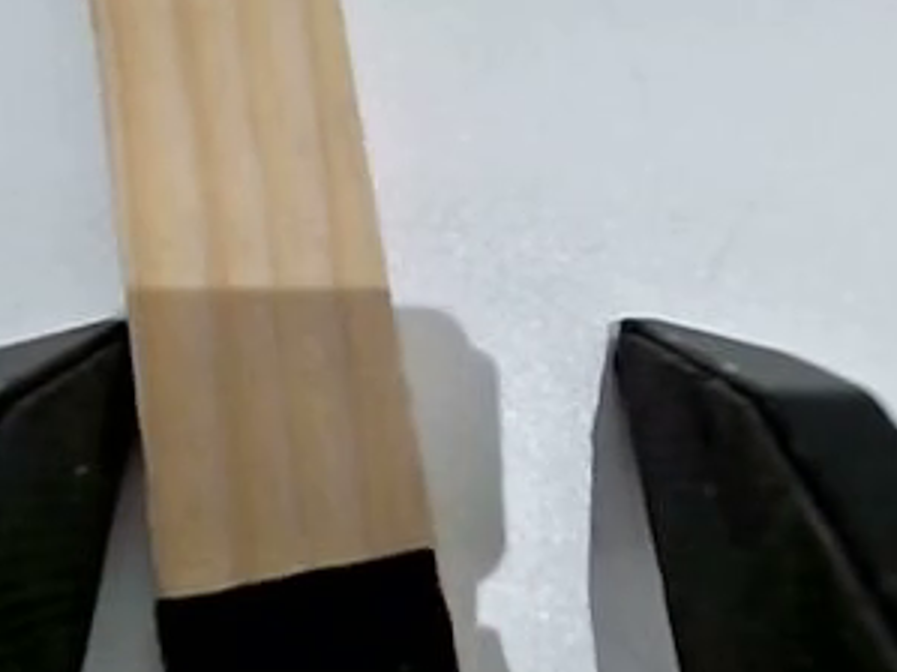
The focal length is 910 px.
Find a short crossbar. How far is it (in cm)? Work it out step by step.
Position in the image: (217, 88)
Edges: (111, 165), (357, 125)
Size in the image = √((357 − 111)² + (165 − 125)²) = 249 px
Actual size ≈ 2.6 cm
Depth = focal length × actual size / size in the image = 910 × 2.6 / 249 = 9.5 cm
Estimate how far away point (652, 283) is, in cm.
10.7
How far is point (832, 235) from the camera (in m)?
0.109
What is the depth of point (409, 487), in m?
0.088
